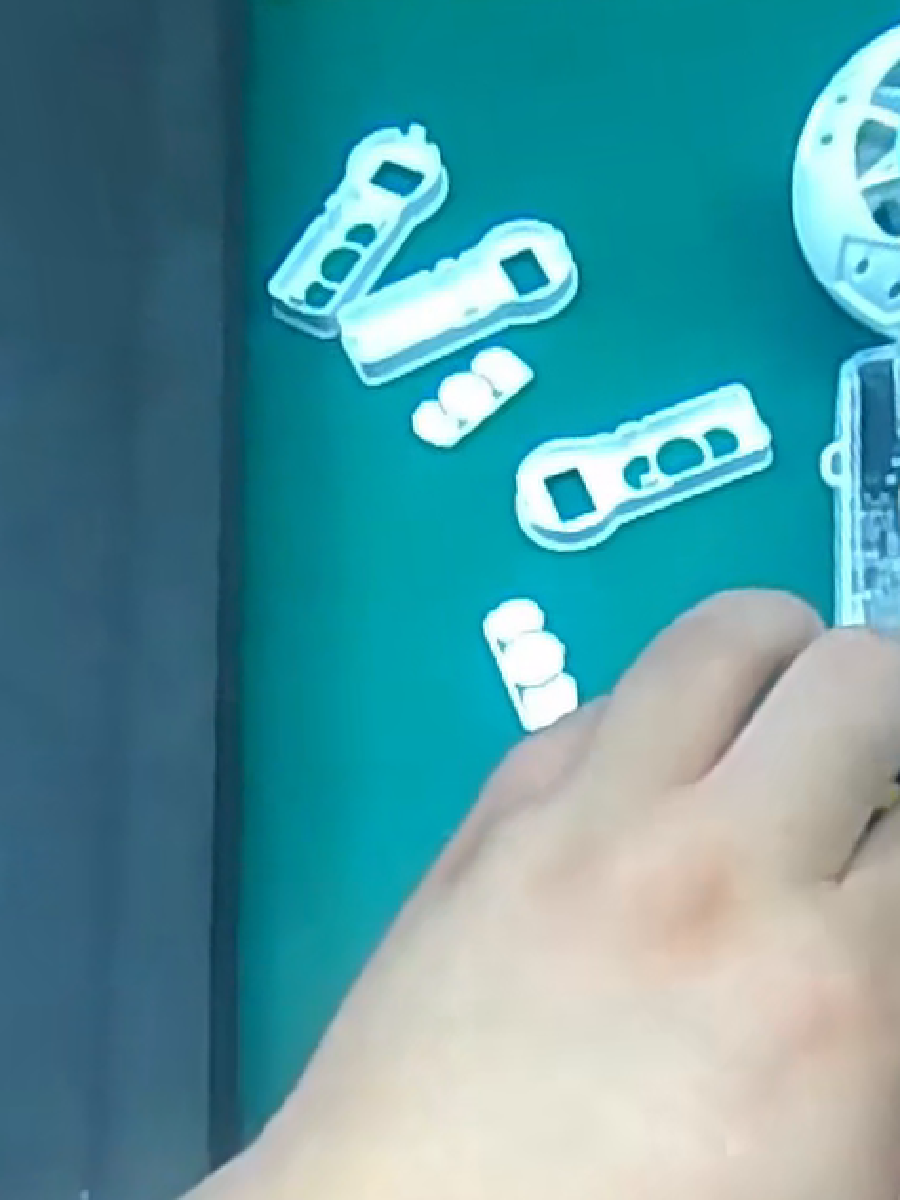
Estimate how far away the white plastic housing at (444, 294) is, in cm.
34.9
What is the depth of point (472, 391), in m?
0.339
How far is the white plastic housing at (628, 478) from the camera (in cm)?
33.0
